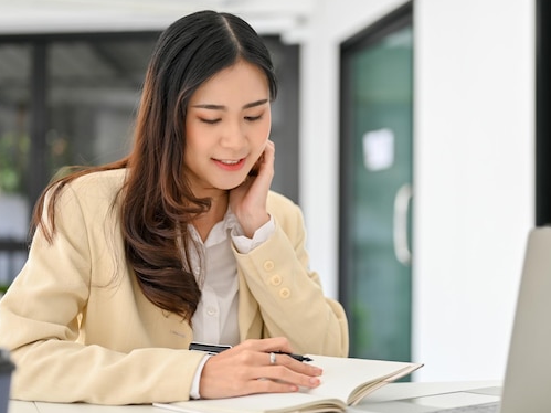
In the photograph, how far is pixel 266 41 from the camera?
6016 millimetres

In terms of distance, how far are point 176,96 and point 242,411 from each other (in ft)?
2.10

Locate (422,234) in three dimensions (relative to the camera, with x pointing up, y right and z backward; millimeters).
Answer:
(-117, 611, -4093)

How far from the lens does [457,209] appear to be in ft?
12.4

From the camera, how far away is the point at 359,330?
17.2 ft

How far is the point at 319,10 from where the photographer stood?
5.59 m

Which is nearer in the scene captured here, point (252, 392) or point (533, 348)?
point (533, 348)

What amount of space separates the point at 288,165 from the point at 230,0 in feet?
3.47

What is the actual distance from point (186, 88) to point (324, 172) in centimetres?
396

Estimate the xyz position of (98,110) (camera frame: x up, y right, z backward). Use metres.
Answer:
(0.59, -1.09, -6.15)

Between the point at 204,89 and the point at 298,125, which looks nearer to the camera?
the point at 204,89

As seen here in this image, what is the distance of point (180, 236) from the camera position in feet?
5.70

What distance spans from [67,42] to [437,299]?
3.27 m

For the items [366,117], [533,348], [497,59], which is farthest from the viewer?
[366,117]

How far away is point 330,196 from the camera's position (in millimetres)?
5522

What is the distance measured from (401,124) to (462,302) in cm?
121

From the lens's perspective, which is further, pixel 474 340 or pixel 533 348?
pixel 474 340

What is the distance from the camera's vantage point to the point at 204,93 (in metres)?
1.67

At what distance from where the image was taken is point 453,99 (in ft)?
12.6

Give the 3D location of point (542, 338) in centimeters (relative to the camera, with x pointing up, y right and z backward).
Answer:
(-15, 30, -112)

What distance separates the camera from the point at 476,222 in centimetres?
361

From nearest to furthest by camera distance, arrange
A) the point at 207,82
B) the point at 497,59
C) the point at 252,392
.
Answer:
1. the point at 252,392
2. the point at 207,82
3. the point at 497,59

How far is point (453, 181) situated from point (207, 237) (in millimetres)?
2150
